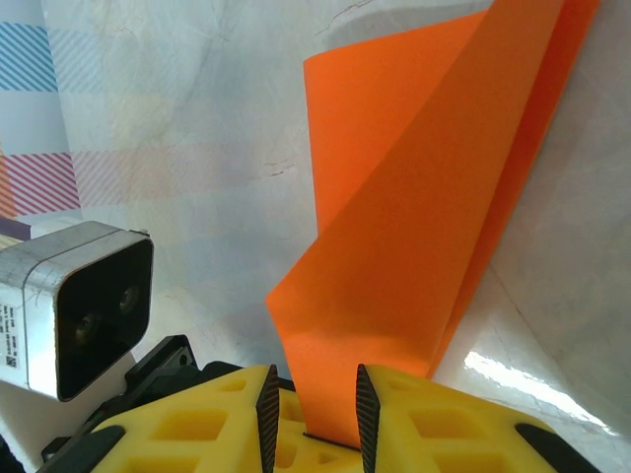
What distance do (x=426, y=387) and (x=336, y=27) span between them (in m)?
0.10

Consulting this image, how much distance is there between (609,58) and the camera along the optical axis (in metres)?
0.07

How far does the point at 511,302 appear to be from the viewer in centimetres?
9.4

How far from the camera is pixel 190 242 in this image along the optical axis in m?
0.25

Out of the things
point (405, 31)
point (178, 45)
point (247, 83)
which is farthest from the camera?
point (178, 45)

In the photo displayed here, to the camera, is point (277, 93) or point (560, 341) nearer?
point (560, 341)

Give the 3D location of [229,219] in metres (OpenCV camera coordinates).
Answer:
(-0.042, -0.010, 0.200)

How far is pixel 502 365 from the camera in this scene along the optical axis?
0.10 meters

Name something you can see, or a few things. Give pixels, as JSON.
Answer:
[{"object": "sheet", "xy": [424, 197]}]

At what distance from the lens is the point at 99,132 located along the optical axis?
1.266 ft

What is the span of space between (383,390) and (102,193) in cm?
44.0

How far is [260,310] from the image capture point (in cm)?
19.4

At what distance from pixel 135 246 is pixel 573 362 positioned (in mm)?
124

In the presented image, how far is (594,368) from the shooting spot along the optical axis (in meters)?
0.08

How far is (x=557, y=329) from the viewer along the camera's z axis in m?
0.09

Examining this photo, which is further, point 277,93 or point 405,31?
point 277,93

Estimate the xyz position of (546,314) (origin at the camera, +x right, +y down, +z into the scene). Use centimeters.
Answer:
(5.4, 1.8, 8.8)

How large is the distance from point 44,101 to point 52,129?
4.0 centimetres
